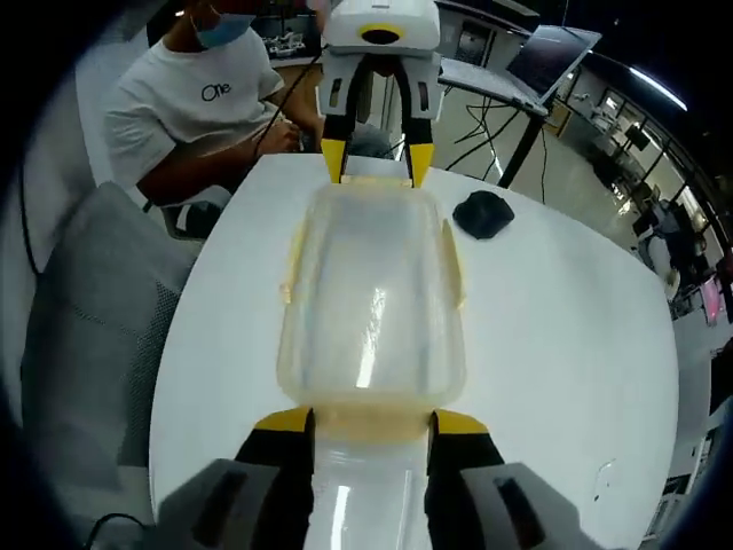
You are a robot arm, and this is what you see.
Please tell me whether the spot at pixel (164, 246) or the spot at pixel (559, 275) is farther from the camera.

spot at pixel (559, 275)

Work out how far the spot at pixel (223, 243) is from the camera's viewpoint. [cm] No need to be exact.

26

Give me the range from the camera to the spot at pixel (291, 127). [cm] No need to be exact.

47

